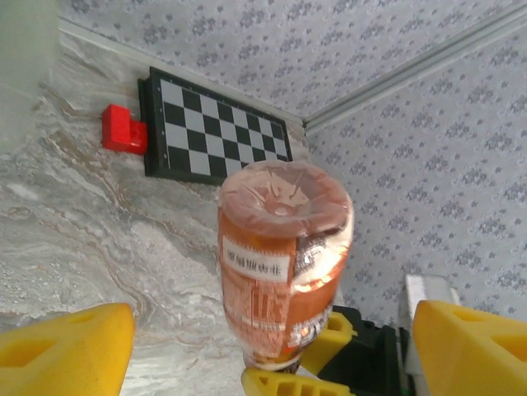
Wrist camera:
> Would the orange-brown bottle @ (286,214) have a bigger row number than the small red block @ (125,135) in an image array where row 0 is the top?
Yes.
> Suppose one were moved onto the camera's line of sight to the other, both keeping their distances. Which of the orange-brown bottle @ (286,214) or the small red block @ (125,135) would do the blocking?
The orange-brown bottle.
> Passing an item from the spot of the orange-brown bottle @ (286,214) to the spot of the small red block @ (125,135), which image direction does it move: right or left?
Left.
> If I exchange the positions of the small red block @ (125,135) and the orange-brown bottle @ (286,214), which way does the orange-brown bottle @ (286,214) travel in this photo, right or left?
Left.
